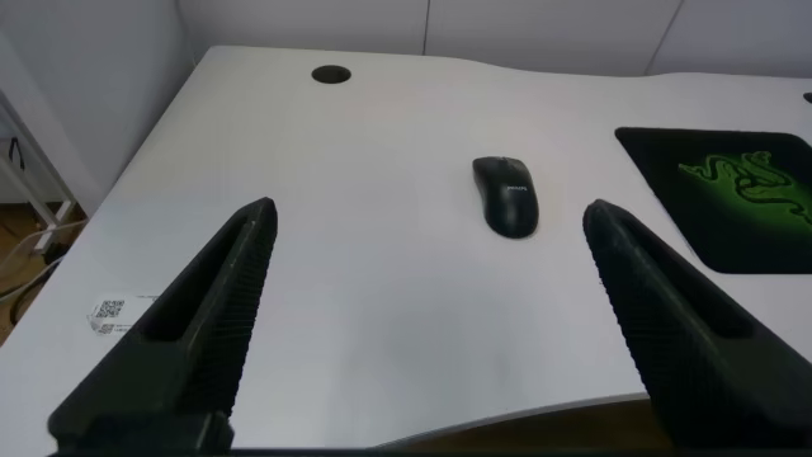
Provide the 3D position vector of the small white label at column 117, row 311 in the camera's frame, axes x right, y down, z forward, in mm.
(-223, 67, 322)
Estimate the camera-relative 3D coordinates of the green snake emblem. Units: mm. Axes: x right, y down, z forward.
(448, -50, 498)
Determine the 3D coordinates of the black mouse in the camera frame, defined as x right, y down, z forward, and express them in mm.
(108, -50, 424)
